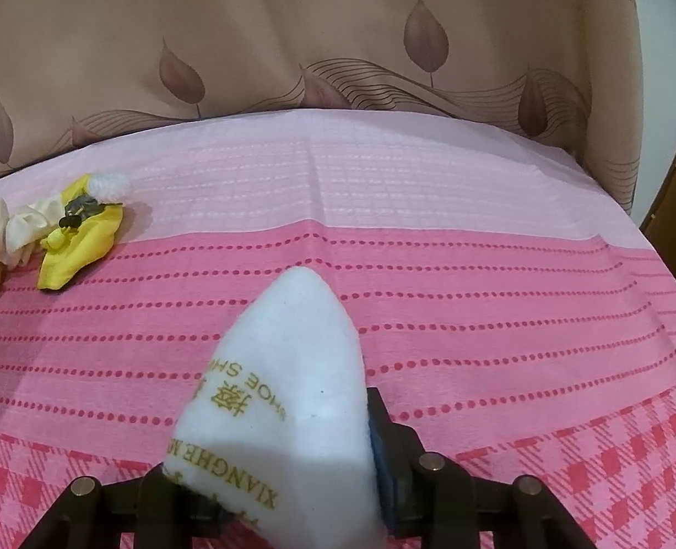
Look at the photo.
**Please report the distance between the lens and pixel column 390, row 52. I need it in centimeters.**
about 30.3 cm

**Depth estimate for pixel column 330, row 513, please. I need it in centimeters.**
about 7.1 cm

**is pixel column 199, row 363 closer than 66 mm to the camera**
no

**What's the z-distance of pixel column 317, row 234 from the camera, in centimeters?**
about 18.6 cm

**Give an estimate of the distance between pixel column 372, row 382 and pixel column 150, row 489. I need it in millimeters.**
about 87 mm

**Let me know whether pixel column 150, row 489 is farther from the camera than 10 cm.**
no

